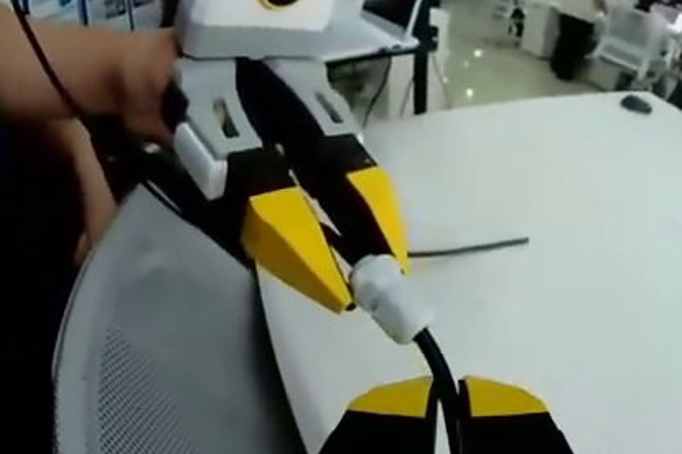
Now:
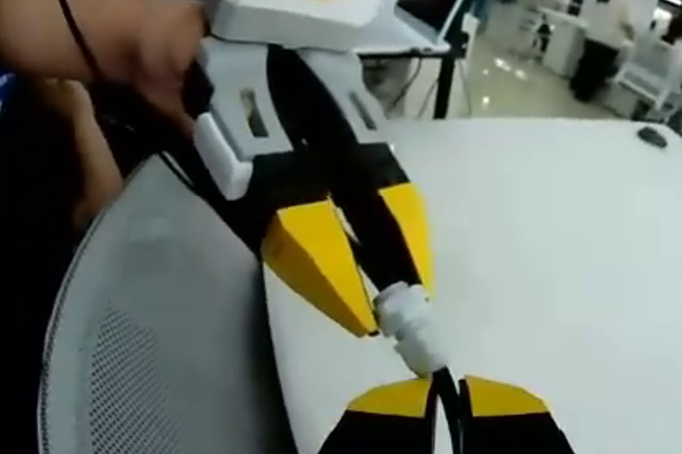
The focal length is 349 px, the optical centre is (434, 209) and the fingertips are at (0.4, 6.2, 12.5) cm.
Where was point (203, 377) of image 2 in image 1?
[209, 395]
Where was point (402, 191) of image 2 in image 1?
[370, 174]
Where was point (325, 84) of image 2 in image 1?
[291, 87]
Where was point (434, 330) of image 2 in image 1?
[409, 295]
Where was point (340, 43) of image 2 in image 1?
[301, 49]
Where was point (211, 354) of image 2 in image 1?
[216, 374]
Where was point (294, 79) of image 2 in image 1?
[261, 86]
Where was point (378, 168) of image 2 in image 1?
[345, 156]
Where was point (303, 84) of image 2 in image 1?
[271, 89]
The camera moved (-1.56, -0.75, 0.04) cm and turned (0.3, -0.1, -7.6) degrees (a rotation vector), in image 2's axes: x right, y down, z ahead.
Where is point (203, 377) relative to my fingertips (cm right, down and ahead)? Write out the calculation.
Match in image 1: (209, 395)
Lens distortion: too large to triangulate
Depth by eye ≈ 20.5 cm
Right of the camera ≈ -18.1 cm
Down from the camera ≈ 13.1 cm
From the fingertips = (right, down, depth) - fingertips = (-18.1, 13.1, 20.5) - (0.4, 6.2, 12.5) = (-18.5, 6.9, 8.0) cm
Between the fingers? no
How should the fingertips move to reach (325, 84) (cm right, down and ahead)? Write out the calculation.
Match in image 1: (291, 87)
Lens distortion: too large to triangulate
Depth by eye ≈ 13.6 cm
Right of the camera ≈ -4.6 cm
Down from the camera ≈ -5.3 cm
From the fingertips = (right, down, depth) - fingertips = (-4.6, -5.3, 13.6) - (0.4, 6.2, 12.5) = (-5.0, -11.5, 1.1) cm
Between the fingers? no
